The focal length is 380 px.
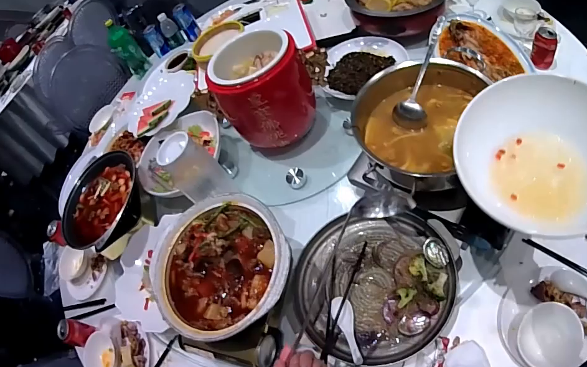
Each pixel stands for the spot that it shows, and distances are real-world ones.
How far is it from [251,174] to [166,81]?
1.493ft

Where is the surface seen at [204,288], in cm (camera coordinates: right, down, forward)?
(-15.9, 17.6, 63.8)

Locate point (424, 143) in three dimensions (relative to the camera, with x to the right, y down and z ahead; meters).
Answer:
(0.240, -0.077, 0.676)

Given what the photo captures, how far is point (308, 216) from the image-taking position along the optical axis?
0.850m

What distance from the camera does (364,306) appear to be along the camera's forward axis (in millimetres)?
652

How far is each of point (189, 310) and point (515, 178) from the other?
1.837ft

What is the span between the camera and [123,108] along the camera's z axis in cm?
132.7

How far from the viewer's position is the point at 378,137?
2.347 feet

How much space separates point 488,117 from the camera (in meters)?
0.470

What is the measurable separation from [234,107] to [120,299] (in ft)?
1.707

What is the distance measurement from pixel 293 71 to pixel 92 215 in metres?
0.606

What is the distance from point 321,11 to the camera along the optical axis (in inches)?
46.74

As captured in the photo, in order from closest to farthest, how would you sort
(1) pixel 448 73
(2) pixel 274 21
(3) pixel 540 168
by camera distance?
1. (3) pixel 540 168
2. (1) pixel 448 73
3. (2) pixel 274 21

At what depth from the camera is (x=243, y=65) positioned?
0.877m

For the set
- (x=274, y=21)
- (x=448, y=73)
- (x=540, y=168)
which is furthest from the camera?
(x=274, y=21)

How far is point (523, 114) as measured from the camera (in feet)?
1.532

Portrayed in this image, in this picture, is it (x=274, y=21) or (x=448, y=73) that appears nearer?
(x=448, y=73)

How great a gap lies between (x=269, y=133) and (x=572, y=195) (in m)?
0.639

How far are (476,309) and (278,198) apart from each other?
48.9 cm

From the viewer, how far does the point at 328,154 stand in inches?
35.82

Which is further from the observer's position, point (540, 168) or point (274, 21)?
point (274, 21)

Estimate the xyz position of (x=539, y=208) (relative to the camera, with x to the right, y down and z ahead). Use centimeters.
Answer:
(30.8, 2.7, 41.1)
